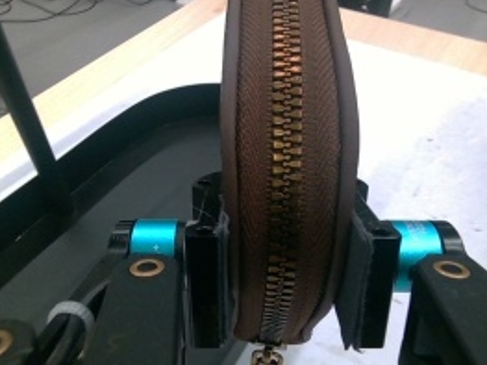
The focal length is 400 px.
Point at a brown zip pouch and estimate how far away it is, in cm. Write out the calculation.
Position in the image: (287, 89)
Opposite edges: (223, 167), (356, 167)
Size in the image = 356 - 223 = 133 px
True size ≈ 2.8 cm
Distance = focal length · true size / size in the image = 400 · 2.8 / 133 = 8.4 cm
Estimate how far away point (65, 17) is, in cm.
187.9
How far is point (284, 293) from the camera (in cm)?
9.1
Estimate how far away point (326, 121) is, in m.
0.08
